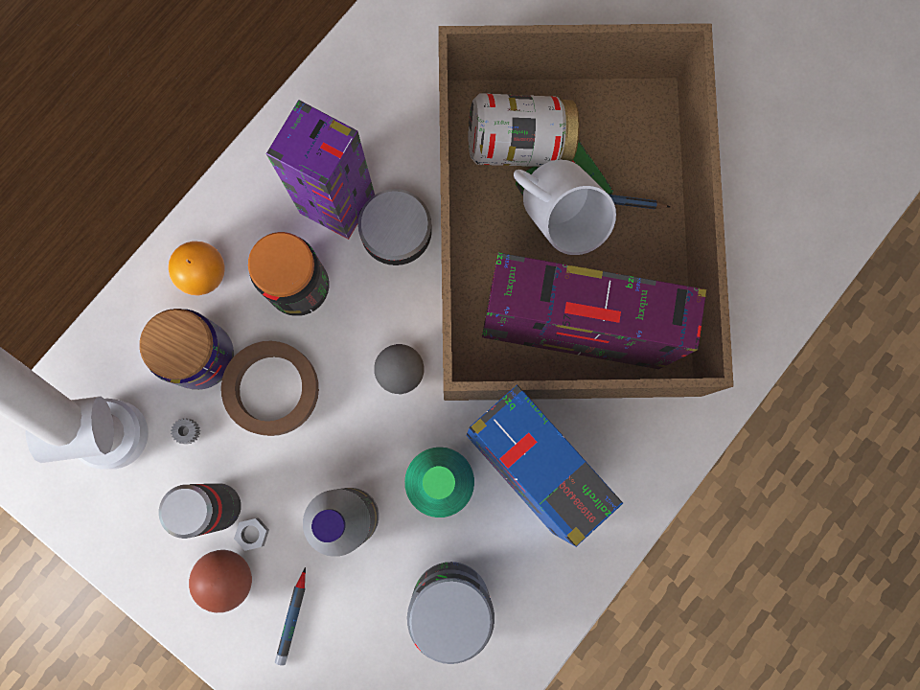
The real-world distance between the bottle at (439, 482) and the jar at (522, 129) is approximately 398 millimetres.
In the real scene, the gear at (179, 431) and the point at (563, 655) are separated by 500 millimetres, point to point.
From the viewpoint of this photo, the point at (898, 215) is 1080 millimetres away.
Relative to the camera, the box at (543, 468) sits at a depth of 839 millimetres.
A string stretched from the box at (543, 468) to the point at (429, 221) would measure 345 millimetres.
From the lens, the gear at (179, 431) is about 1020 millimetres away.
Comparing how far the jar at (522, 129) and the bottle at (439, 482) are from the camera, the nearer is the bottle.
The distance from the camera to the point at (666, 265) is 1064 millimetres.
